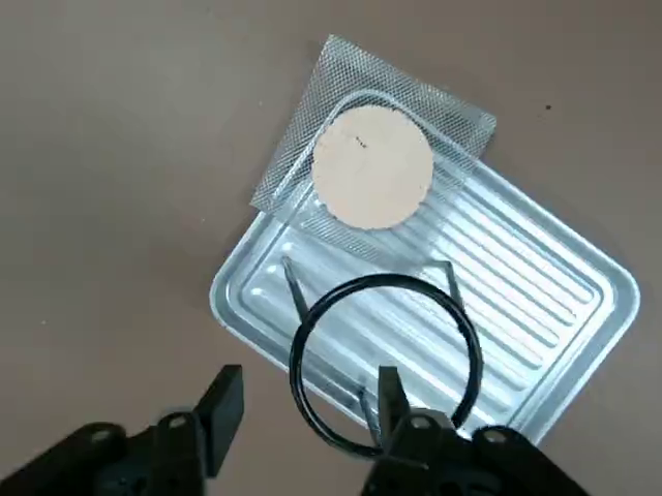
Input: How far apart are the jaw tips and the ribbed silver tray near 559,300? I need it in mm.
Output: Approximately 220 mm.
